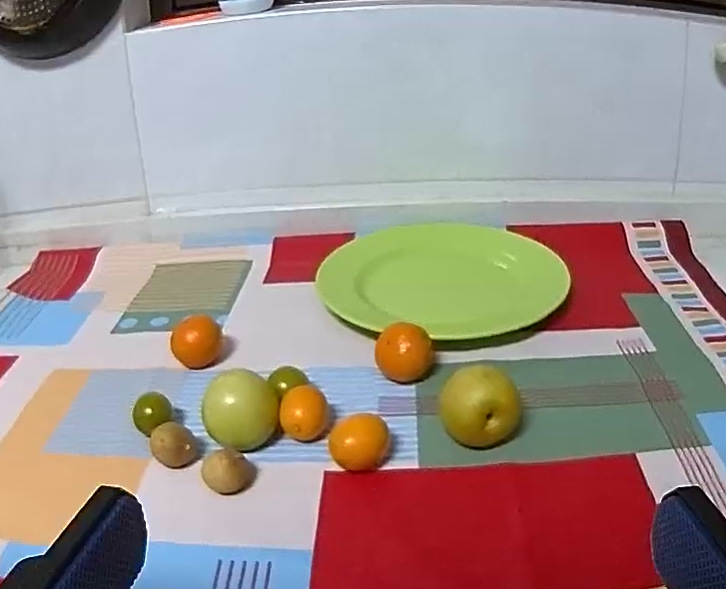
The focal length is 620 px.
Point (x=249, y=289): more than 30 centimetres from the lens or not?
yep

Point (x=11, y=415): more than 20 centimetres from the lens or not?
yep

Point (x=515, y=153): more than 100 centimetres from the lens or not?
nope

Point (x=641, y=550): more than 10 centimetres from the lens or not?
yep

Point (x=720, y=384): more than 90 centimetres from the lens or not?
nope

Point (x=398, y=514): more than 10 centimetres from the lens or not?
yep

